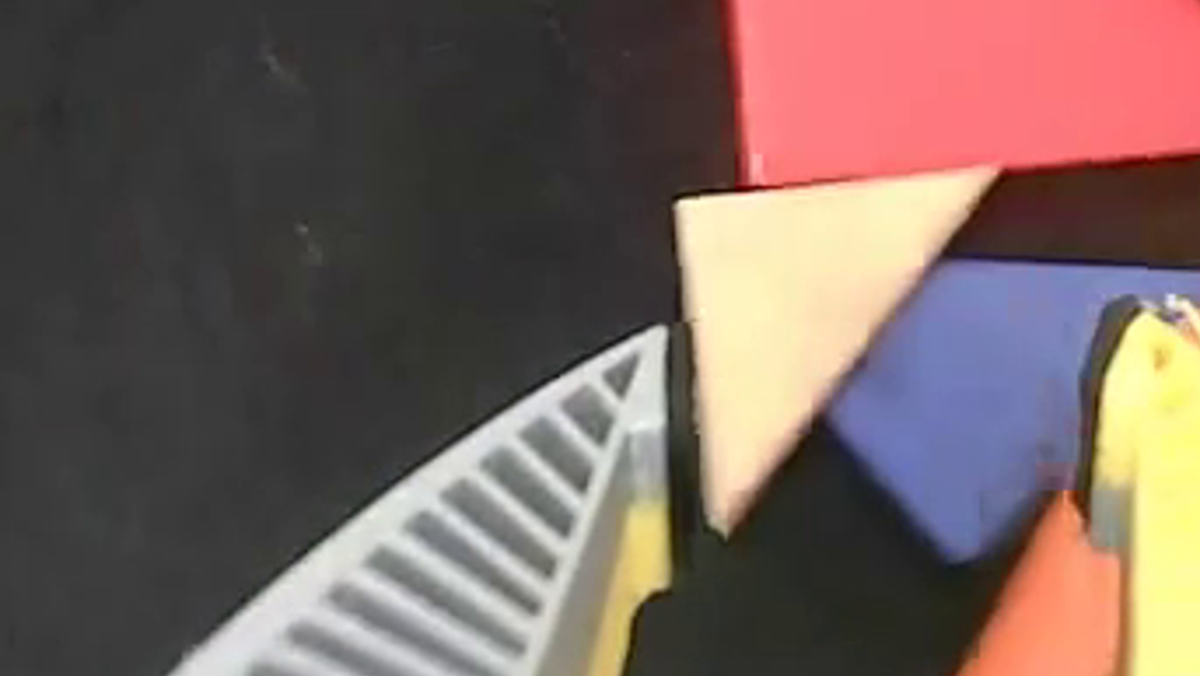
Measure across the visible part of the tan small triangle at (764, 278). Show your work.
Actual size ≈ 2.5 cm
Endpoints: (676, 211), (863, 353)
Size in the image = √((863 − 676)² + (353 − 211)²) = 235 px
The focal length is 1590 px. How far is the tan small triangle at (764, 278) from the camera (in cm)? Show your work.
Depth = focal length × actual size ÷ size in the image = 1590 × 2.5 ÷ 235 = 16.9 cm
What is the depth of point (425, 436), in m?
0.177
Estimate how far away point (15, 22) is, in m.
0.171
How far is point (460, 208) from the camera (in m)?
0.177
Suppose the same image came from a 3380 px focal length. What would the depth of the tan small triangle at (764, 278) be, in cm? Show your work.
Depth = focal length × actual size ÷ size in the image = 3380 × 2.5 ÷ 235 = 36.0 cm
